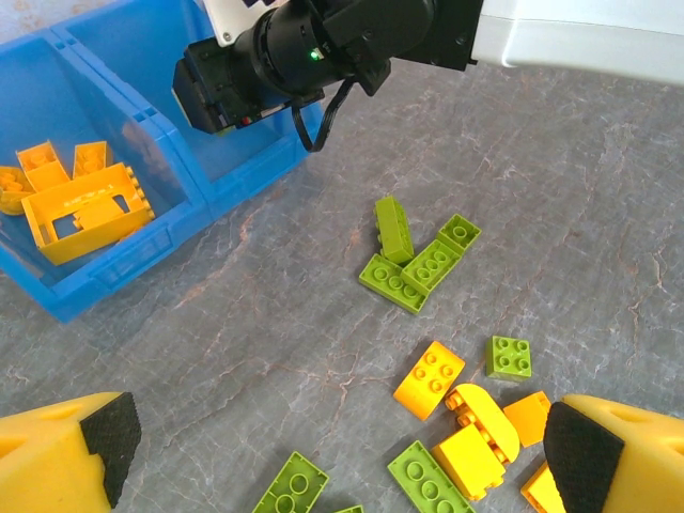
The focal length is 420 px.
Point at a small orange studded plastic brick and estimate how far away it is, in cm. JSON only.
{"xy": [421, 390], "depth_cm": 33.6}
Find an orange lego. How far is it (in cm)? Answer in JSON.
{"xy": [473, 405], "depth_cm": 31.9}
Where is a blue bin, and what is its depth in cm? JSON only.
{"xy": [134, 42], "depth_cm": 46.6}
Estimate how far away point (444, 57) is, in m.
0.22
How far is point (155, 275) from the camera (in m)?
0.40
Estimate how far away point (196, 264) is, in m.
0.41
